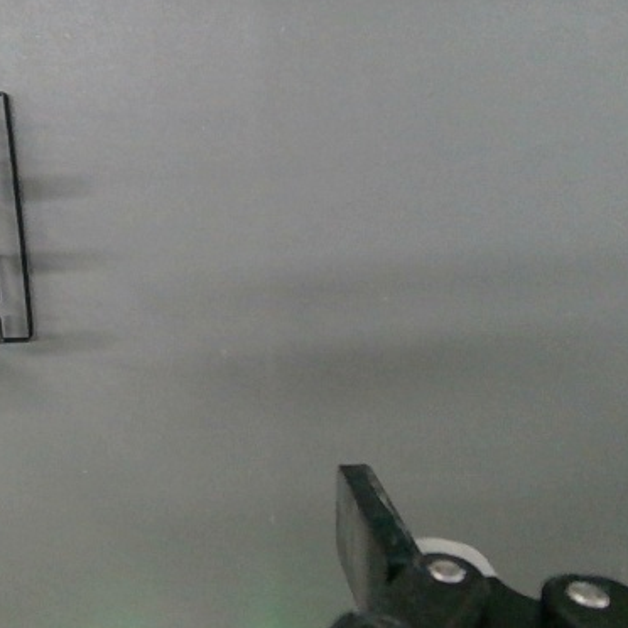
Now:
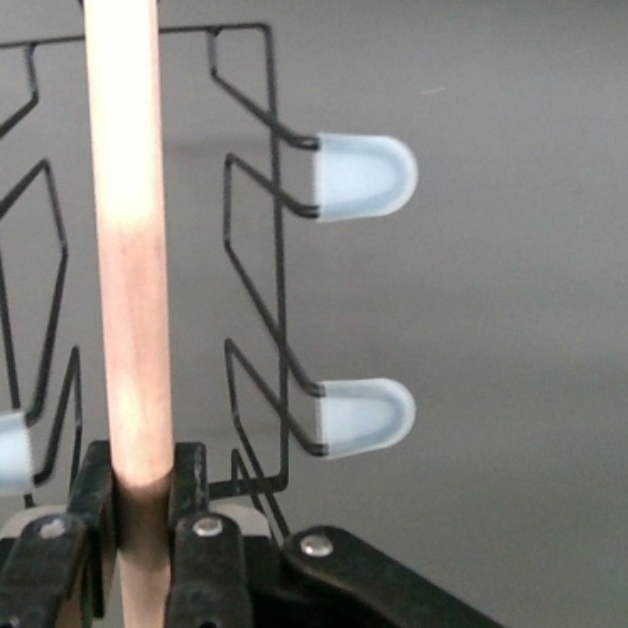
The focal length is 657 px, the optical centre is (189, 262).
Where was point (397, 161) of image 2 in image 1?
moved
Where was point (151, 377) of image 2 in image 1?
moved
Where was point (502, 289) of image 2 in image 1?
out of view
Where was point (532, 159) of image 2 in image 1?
out of view
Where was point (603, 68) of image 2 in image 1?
out of view
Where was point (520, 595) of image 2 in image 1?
out of view
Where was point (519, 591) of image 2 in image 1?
out of view
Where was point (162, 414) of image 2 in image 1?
moved
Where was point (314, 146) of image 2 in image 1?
moved
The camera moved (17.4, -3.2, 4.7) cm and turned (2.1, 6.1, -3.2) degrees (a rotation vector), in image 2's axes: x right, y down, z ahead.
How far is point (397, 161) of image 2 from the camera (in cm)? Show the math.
Match in image 1: it moved, so can't triangulate
Estimated depth: about 15.6 cm
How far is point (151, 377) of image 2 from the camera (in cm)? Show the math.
Match in image 1: it moved, so can't triangulate
Estimated depth: about 13.9 cm
